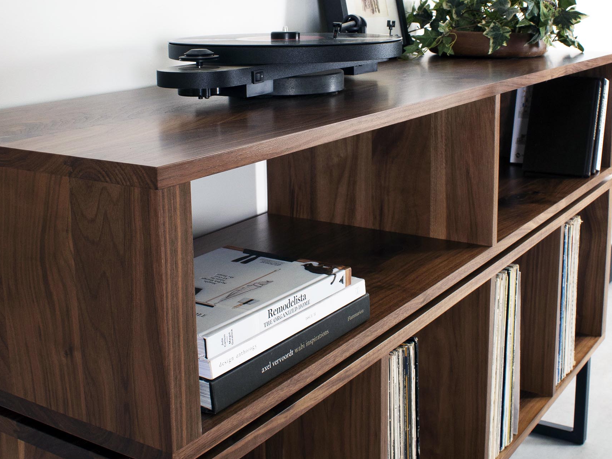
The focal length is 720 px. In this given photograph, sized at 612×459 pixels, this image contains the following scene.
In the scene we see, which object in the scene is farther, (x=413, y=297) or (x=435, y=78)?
(x=435, y=78)

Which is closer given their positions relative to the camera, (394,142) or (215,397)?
(215,397)

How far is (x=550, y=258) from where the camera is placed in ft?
5.50

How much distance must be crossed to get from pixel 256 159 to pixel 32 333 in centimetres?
29

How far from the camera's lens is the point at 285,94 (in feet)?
3.39

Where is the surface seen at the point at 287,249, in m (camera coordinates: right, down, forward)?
(-0.03, 0.03, 1.23)

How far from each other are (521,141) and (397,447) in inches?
39.6

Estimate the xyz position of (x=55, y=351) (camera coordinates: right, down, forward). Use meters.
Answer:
(-0.25, 0.12, 0.72)

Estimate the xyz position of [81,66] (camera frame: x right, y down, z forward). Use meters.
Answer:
(-0.35, -0.26, 1.13)

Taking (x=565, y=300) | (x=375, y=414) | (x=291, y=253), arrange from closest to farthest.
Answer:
1. (x=375, y=414)
2. (x=291, y=253)
3. (x=565, y=300)

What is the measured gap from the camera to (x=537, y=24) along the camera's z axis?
1.59m

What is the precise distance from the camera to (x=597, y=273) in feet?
6.31

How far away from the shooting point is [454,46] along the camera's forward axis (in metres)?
1.66

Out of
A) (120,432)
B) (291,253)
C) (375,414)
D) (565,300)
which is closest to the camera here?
(120,432)

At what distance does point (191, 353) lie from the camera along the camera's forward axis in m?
0.67

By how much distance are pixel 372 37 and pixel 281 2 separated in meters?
0.42

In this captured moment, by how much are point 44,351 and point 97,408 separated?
0.08 metres

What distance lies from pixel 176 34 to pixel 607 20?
2633mm

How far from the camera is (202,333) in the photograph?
2.42 ft

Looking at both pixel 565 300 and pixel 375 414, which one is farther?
pixel 565 300

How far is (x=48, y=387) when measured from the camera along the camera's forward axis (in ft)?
2.44

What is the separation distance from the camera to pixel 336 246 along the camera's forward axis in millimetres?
1258

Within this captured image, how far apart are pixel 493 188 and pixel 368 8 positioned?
2.26ft
